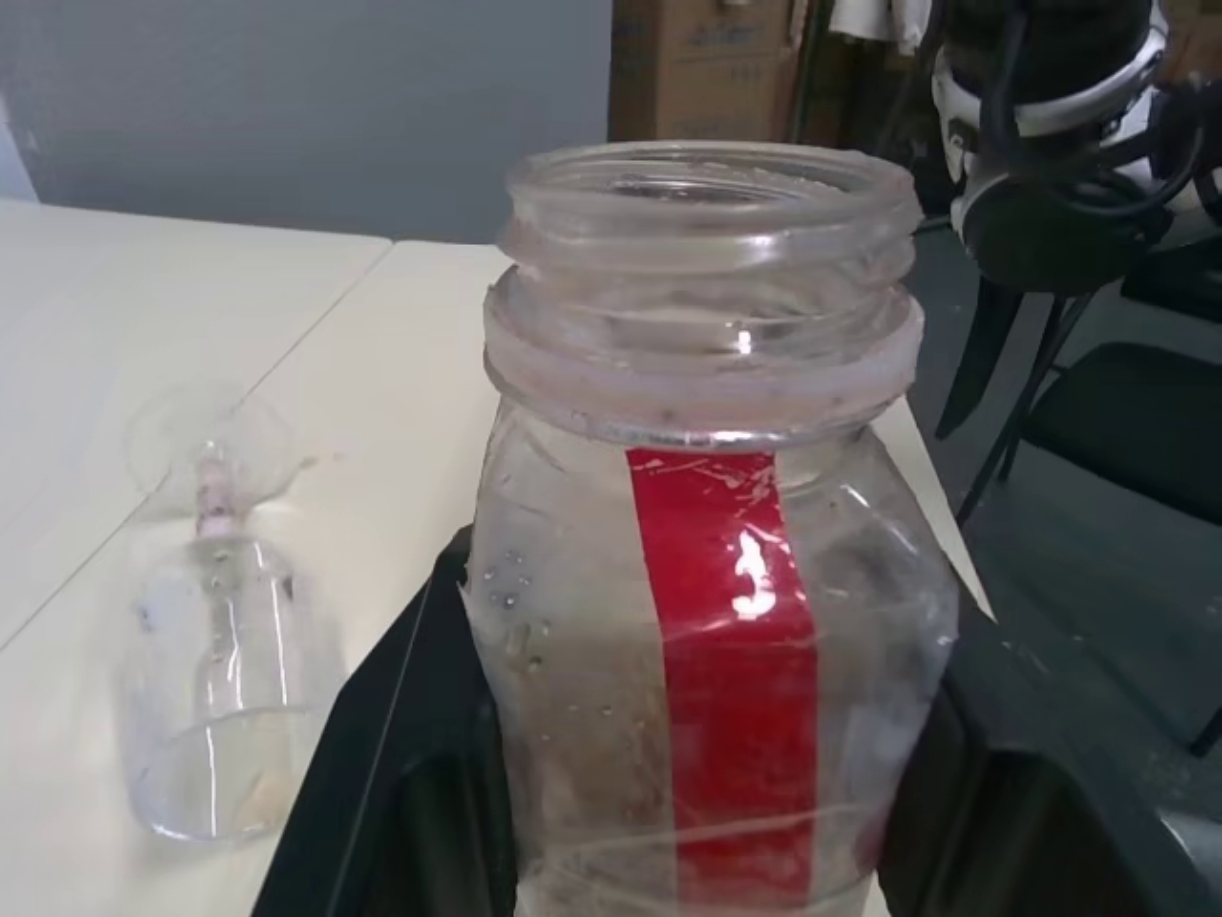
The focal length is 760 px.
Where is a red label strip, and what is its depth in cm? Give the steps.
Location: (736, 619)
Edges: (667, 683), (815, 666)
Span in the image = √((815 − 667)² + (683 − 666)²) = 149 px
True span ≈ 1.1 cm
Depth = focal length × true span ÷ span in the image = 760 × 1.1 ÷ 149 = 5.6 cm
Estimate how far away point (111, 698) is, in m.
0.257
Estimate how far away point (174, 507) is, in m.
0.332
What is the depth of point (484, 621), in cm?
6.4
